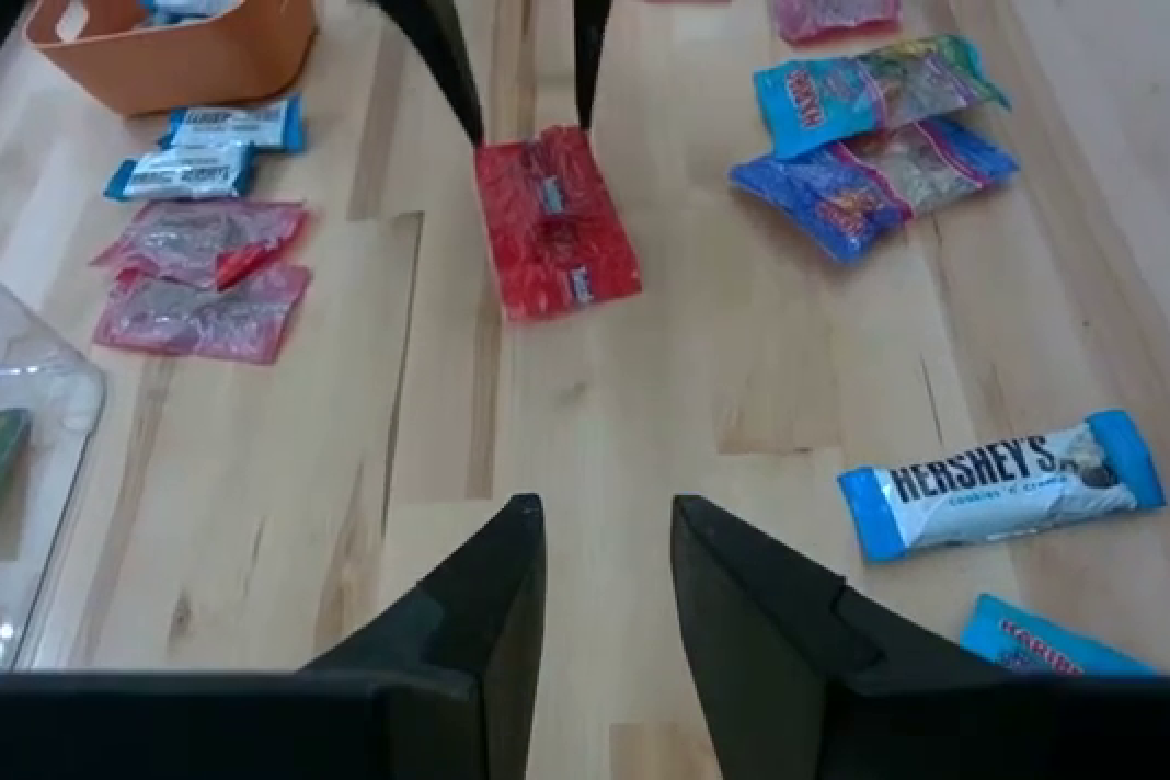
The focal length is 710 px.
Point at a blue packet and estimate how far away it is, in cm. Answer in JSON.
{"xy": [833, 99], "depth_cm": 31.7}
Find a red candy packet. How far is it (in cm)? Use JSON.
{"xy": [561, 248], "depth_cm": 32.1}
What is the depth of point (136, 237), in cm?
38.3
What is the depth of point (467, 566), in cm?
8.0
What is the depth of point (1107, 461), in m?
0.226
